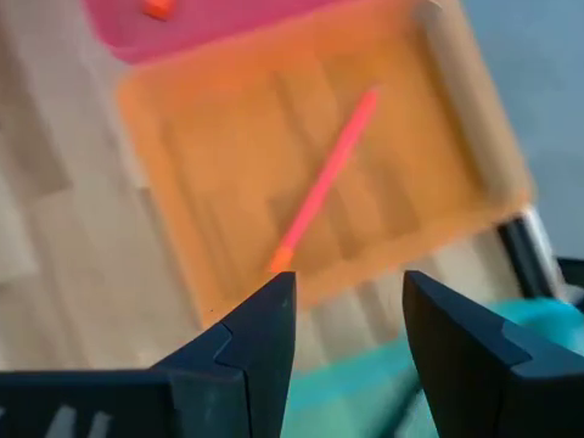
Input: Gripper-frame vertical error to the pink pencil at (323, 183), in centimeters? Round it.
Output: 3 cm down
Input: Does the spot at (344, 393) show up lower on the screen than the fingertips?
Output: yes
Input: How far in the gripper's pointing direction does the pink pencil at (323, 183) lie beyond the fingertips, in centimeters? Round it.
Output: 23 cm
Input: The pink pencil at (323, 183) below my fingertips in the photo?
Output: no
